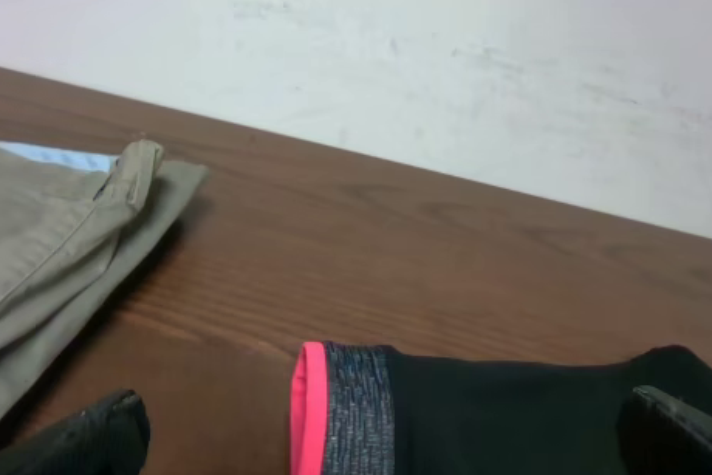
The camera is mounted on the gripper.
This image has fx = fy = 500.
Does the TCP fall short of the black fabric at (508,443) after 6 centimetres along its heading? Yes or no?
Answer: yes
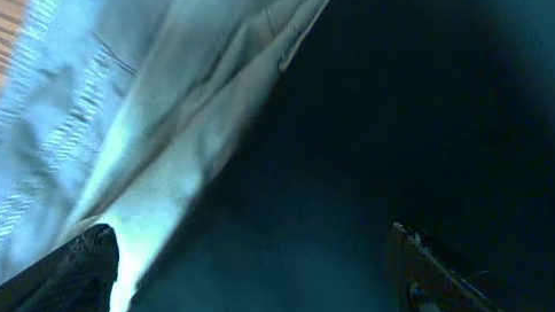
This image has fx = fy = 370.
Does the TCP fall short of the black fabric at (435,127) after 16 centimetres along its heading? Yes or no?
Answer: no
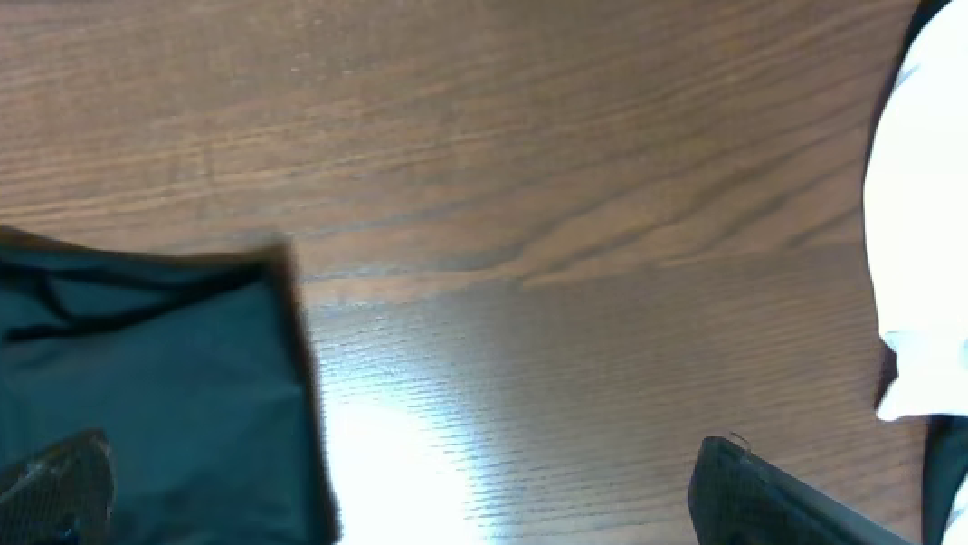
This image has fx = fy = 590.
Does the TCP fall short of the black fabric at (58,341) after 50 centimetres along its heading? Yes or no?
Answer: no
